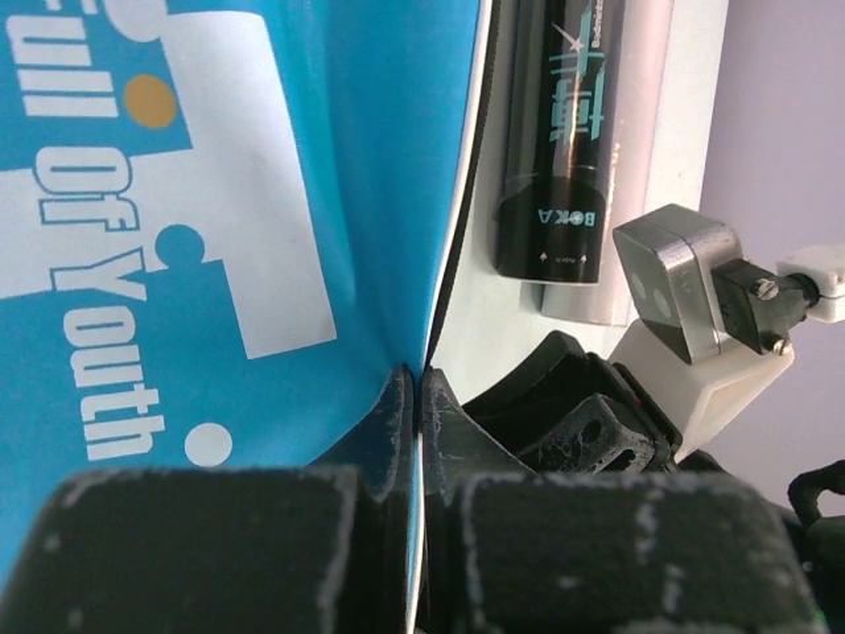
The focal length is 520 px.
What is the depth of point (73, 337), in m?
0.143
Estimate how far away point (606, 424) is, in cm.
16.8
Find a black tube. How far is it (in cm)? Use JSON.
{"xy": [559, 165], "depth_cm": 31.1}
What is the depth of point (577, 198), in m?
0.314
